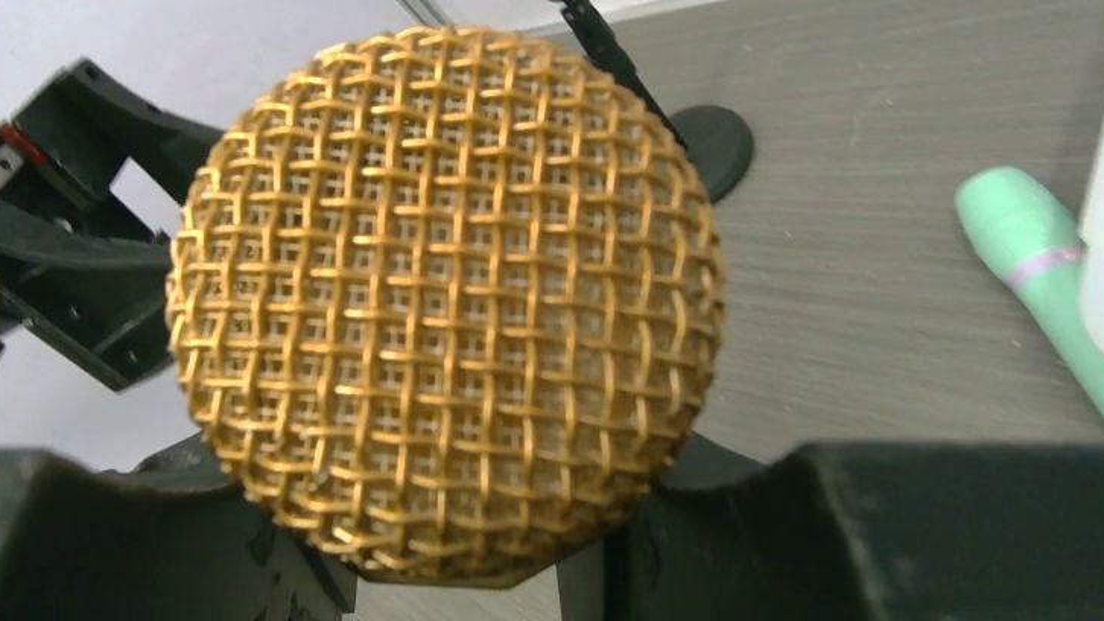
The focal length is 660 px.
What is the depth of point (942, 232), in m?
0.41
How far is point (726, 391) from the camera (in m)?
0.44
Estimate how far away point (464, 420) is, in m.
0.06
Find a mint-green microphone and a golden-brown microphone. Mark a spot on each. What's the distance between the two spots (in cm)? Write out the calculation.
Mint-green microphone: at (1018, 224), depth: about 34.4 cm
Golden-brown microphone: at (444, 312), depth: about 6.5 cm
Gap in the image plane: about 29.3 cm
Depth gap = 34.4 - 6.5 = 27.9 cm
Total distance = sqrt(gap in the image plane^2 + depth gap^2) = sqrt(29.3^2 + 27.9^2) = 40.5 cm
